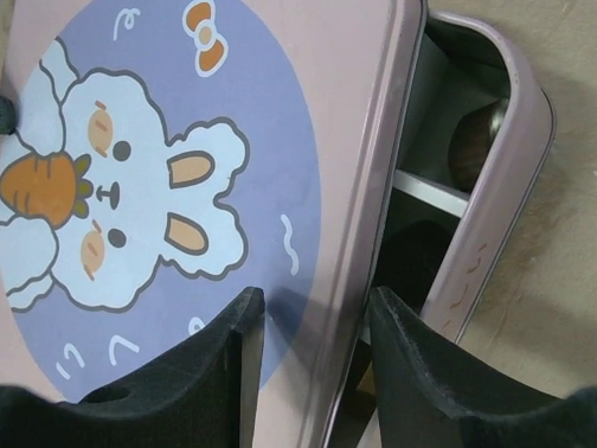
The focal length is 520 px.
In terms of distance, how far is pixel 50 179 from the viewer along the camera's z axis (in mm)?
213

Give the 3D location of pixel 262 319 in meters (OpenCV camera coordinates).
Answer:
(-0.009, 0.025, 0.135)

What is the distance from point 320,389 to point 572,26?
14.3 centimetres

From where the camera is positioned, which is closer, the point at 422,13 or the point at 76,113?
the point at 422,13

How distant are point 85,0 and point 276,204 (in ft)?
0.394

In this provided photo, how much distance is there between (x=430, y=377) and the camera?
0.263ft

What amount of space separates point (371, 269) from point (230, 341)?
2.07 inches

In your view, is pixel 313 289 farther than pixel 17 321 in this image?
No

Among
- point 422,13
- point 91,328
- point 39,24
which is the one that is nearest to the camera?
point 422,13

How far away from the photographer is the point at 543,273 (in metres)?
0.172

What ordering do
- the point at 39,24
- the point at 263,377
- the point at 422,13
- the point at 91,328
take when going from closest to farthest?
the point at 422,13 → the point at 263,377 → the point at 91,328 → the point at 39,24

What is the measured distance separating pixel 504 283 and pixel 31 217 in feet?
0.625

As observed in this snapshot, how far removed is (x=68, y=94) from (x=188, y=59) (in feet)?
0.215

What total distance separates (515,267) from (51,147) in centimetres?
18.5

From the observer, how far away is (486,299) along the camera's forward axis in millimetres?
182

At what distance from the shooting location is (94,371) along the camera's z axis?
19.6cm

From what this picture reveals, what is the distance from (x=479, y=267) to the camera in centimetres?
15.3

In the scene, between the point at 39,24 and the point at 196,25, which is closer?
the point at 196,25

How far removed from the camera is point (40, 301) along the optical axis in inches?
8.45

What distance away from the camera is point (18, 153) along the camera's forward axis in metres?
0.227

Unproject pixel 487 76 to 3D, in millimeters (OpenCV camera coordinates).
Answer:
(58, -45, 156)

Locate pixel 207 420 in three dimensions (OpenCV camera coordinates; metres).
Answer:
(-0.013, 0.028, 0.074)

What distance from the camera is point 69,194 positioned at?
20.6 cm
